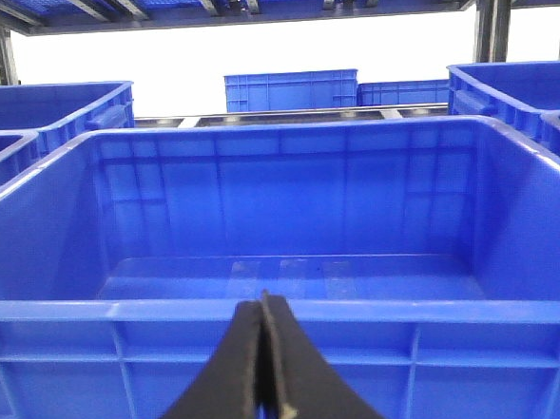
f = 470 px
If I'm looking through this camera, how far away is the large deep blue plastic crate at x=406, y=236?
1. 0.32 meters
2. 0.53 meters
2.
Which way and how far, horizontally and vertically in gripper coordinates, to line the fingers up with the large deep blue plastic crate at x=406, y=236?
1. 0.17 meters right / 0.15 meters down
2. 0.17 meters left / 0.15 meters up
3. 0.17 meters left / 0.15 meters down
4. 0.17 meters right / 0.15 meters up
1.
